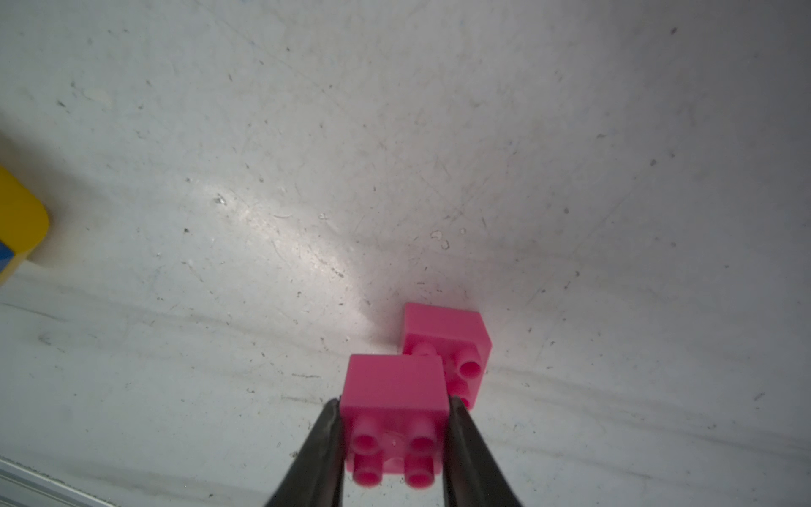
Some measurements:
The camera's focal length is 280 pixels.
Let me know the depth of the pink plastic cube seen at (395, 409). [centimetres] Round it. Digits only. 8
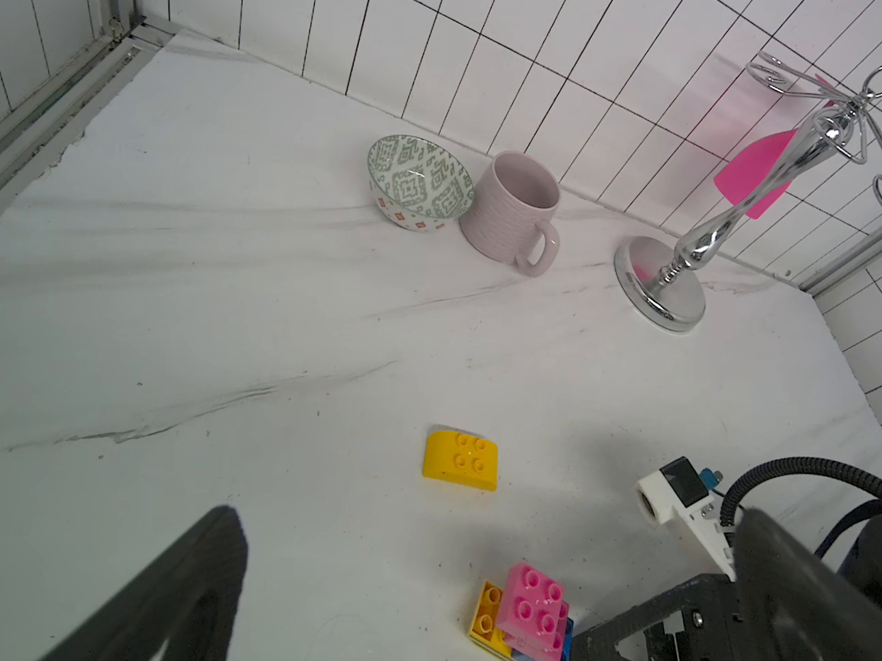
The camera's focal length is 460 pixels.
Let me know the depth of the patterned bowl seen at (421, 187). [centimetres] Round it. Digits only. 52
